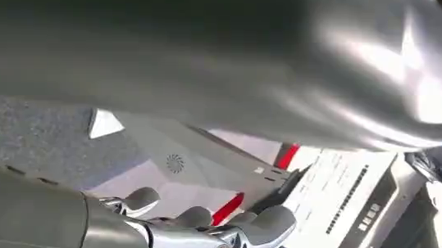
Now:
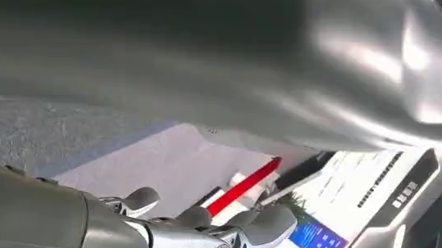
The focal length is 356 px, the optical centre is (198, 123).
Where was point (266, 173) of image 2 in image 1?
[232, 209]
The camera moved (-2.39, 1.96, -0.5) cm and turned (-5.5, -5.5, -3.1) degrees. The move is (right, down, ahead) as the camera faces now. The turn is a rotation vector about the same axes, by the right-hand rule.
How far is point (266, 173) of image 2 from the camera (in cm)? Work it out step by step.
In image 1: (232, 209)
Lens distortion: small
With the camera's turn undone = (232, 209) rotated by (5.5, 5.5, 3.1) degrees = (262, 177)
Parallax in x = 262 - 266 = -4 px, too small to triangulate
Depth by eye ≈ 150.3 cm
